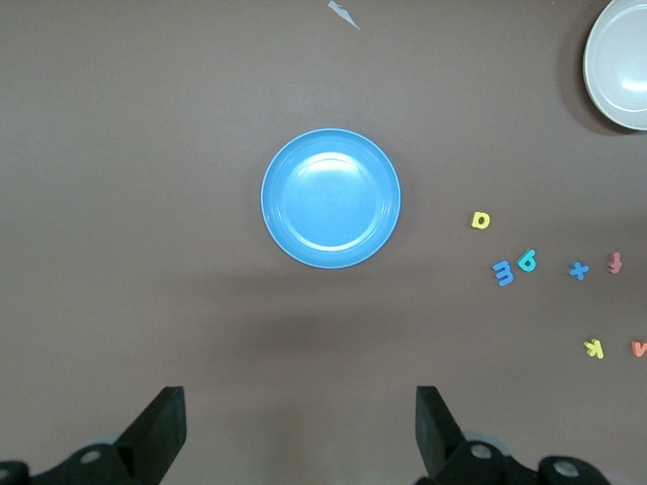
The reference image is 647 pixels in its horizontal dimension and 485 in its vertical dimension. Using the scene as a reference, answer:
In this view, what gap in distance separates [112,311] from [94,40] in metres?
0.385

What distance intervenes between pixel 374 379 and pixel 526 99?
47.9 centimetres

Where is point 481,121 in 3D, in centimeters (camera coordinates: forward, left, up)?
(56.7, -22.6, 18.2)

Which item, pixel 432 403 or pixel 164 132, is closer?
pixel 432 403

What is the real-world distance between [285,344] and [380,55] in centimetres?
44.7

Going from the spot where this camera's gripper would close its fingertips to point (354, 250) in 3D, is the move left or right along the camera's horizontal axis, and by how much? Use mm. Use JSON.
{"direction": "right", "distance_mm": 51}

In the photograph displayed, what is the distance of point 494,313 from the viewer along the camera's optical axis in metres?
0.614

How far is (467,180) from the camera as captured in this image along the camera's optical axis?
1.905 ft

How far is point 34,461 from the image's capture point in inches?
24.45

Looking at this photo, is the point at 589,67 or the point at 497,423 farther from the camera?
the point at 497,423

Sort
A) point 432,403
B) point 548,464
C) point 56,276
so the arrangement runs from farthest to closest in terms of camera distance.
point 56,276
point 432,403
point 548,464

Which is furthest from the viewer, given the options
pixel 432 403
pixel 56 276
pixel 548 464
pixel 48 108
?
pixel 56 276

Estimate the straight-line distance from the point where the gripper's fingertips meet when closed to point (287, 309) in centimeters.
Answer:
43.9

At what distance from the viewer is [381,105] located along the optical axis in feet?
1.833

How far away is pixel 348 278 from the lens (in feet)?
1.954

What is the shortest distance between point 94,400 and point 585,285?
79.5cm

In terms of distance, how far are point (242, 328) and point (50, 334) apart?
292 millimetres

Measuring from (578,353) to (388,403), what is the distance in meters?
0.319

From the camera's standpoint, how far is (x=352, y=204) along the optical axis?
57.3cm

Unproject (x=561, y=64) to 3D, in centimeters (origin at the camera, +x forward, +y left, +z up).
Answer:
(55.8, -33.8, 26.3)

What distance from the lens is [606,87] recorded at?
55.7 centimetres

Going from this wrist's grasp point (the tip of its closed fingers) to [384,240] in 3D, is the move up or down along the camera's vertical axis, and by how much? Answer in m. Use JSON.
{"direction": "up", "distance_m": 0.071}

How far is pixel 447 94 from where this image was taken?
55.9 cm

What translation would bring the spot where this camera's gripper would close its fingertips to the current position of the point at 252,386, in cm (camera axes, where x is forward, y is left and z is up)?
(45.1, 10.7, -15.8)

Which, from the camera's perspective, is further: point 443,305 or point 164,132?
point 443,305

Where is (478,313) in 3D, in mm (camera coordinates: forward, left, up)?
(613, -239, -105)

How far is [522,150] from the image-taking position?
1.891 feet
